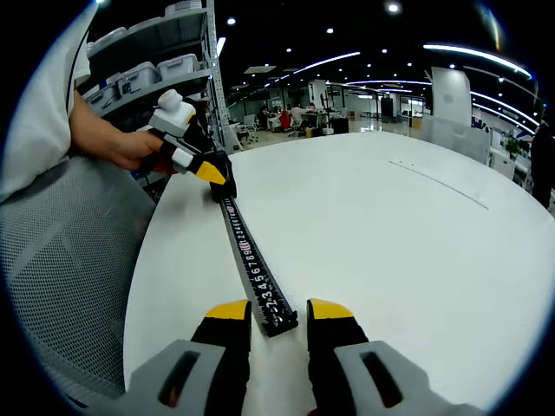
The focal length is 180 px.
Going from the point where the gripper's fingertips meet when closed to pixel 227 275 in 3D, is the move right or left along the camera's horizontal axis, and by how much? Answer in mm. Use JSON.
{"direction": "left", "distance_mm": 57}

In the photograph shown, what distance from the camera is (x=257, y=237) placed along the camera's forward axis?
21.8 cm

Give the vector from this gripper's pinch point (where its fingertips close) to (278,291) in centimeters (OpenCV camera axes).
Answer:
(-0.6, -0.1, 1.0)

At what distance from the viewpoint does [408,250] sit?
16.2 cm

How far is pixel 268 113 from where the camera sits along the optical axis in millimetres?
5292

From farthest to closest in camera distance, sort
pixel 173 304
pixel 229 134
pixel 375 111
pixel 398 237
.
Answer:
pixel 375 111 → pixel 229 134 → pixel 398 237 → pixel 173 304

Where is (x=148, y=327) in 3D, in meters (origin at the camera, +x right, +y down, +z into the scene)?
(-0.126, 0.108, 0.115)

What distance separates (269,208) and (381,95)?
7.007 meters

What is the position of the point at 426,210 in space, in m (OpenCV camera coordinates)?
(0.223, -0.007, 0.217)

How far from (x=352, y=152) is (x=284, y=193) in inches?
12.35

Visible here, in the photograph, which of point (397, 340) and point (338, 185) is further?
point (338, 185)

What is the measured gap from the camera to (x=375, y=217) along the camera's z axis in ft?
0.730

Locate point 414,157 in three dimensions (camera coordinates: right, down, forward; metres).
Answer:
(0.423, -0.180, 0.444)

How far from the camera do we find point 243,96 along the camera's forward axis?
5065 mm

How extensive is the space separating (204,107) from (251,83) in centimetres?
535.1

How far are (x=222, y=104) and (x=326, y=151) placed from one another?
30.05 inches

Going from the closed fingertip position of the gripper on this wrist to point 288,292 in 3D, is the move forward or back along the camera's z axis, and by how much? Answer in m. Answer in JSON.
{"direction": "forward", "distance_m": 0.023}

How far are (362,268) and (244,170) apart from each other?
0.384 meters

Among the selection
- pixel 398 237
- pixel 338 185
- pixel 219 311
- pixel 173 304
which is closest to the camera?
pixel 219 311

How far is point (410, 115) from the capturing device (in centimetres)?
428.8

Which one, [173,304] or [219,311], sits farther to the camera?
[173,304]

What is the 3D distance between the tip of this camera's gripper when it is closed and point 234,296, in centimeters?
5.3

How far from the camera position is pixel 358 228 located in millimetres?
208

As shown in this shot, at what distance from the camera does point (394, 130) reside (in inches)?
163.96

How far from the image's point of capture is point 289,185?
1.120ft

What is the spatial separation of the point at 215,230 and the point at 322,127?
15.438 feet

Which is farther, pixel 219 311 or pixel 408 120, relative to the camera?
pixel 408 120
